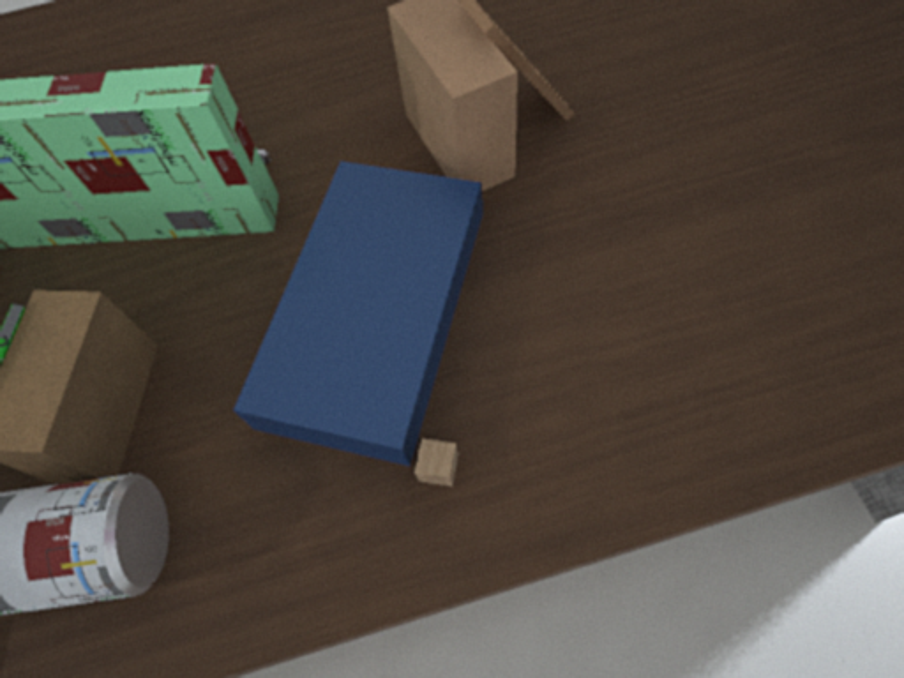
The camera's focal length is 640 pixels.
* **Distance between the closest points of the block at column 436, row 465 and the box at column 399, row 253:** 0.7 centimetres
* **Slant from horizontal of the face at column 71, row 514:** 11 degrees
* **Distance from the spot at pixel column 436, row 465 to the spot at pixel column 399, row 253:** 16.2 centimetres
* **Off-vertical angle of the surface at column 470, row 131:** 0 degrees
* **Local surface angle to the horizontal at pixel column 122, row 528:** 88 degrees
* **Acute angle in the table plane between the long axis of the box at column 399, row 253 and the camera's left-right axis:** 76 degrees
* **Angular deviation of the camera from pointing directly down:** 27 degrees
